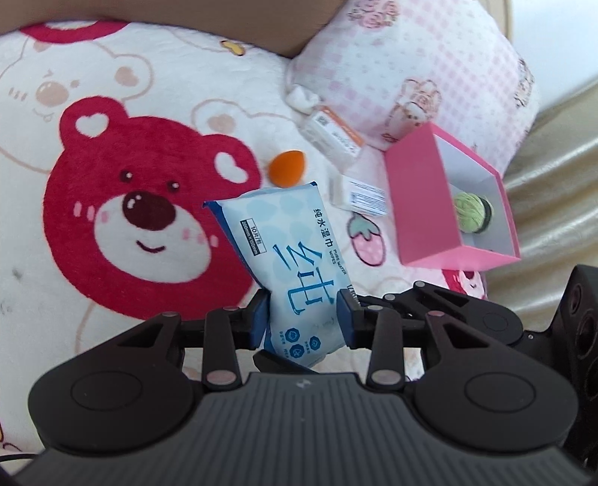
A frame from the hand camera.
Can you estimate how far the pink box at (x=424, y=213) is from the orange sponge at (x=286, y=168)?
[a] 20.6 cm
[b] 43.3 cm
a
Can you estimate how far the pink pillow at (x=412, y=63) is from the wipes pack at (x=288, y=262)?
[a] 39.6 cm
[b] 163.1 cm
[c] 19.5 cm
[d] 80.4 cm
a
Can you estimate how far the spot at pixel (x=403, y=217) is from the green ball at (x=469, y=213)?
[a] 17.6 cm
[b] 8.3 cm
a
